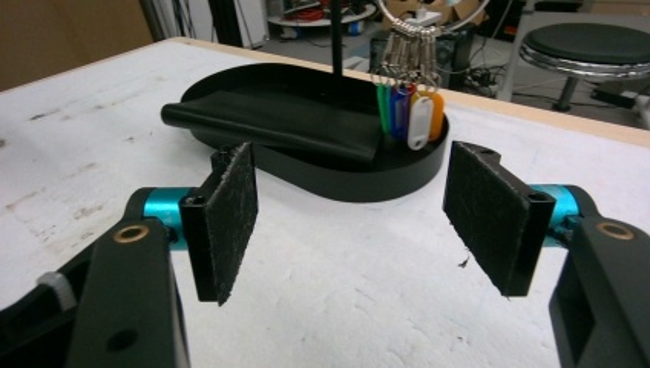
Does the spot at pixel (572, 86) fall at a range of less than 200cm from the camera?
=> Yes
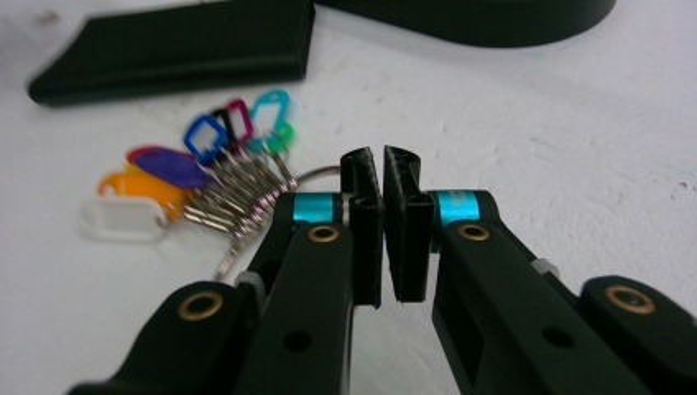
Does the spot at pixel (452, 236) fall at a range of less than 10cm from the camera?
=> Yes
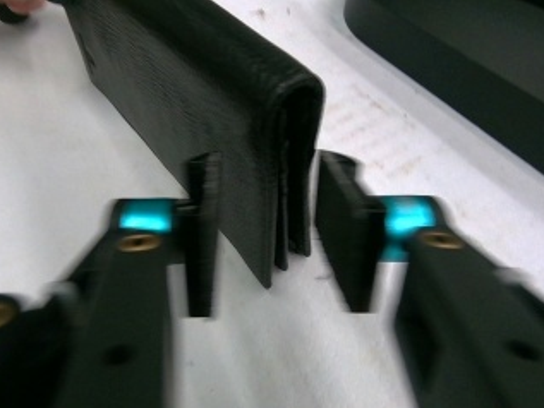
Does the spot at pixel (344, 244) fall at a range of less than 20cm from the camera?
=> Yes
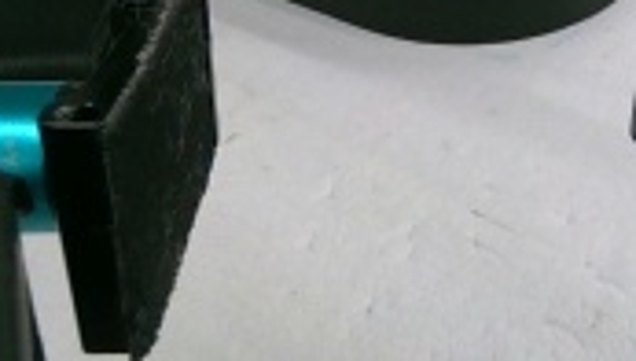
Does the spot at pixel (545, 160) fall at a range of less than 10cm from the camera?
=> No
